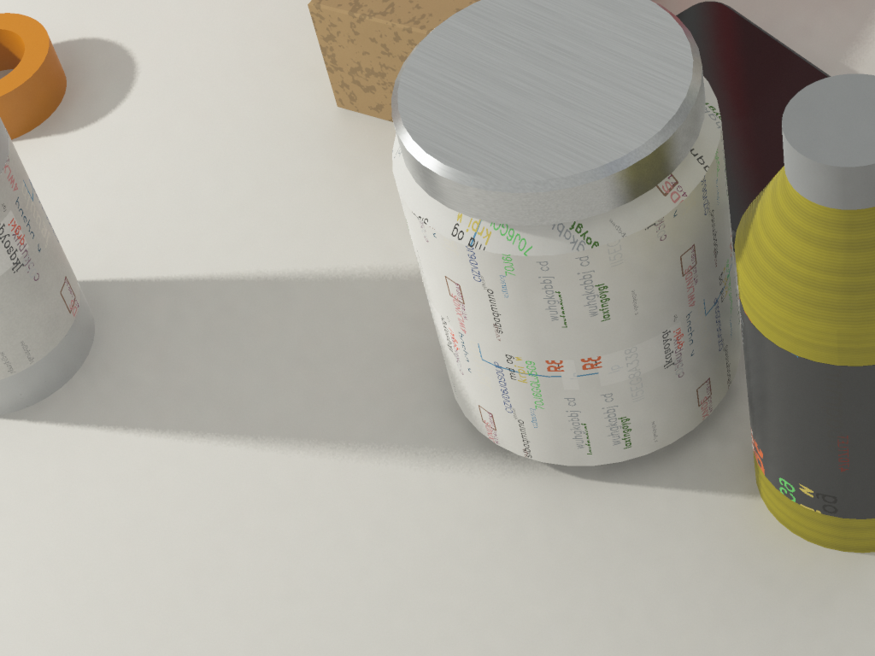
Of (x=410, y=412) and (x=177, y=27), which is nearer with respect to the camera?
(x=410, y=412)

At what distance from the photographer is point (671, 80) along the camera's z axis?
45.6 centimetres

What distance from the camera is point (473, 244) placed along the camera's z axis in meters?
0.459

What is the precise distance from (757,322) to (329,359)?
0.537 feet

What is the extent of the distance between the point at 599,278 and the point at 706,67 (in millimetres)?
173

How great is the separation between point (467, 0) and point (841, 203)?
0.212 metres

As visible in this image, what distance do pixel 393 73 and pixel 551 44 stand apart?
14.5 centimetres

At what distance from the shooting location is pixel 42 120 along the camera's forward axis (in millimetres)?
665

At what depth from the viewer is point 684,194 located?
0.457m

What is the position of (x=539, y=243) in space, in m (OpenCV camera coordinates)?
(0.025, -0.020, 0.453)

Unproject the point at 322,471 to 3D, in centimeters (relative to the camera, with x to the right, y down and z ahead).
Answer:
(-3.3, 4.1, 53.7)

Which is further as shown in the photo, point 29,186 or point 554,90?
point 29,186

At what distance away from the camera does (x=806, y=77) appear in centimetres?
59.8

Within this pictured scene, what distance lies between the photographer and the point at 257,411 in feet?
1.827

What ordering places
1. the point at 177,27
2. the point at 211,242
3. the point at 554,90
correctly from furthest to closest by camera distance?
1. the point at 177,27
2. the point at 211,242
3. the point at 554,90

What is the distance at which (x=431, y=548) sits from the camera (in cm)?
51.2

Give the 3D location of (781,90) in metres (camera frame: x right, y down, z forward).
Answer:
(0.109, -0.075, 0.596)

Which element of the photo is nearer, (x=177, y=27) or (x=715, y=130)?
(x=715, y=130)

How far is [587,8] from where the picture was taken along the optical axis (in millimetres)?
480

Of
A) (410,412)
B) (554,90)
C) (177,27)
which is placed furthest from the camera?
(177,27)

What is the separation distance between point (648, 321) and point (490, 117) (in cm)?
6.6

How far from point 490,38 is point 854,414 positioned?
0.131 meters

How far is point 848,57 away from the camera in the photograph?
613 millimetres
